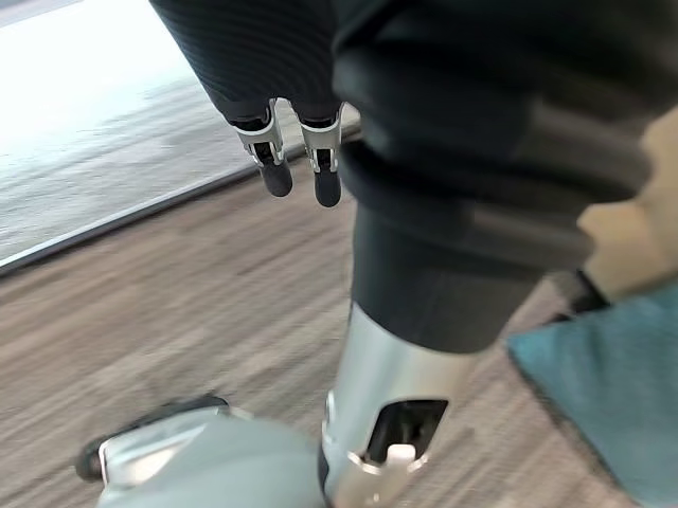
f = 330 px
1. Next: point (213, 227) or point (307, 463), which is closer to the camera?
Point (307, 463).
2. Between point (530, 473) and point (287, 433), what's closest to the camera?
Point (287, 433).
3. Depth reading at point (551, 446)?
Approx. 55.1 centimetres.
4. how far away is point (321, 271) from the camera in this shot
Approx. 60.1 centimetres.
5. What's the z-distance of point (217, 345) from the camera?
Approx. 52.9 centimetres.
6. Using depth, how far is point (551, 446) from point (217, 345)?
Approx. 57.1 centimetres.
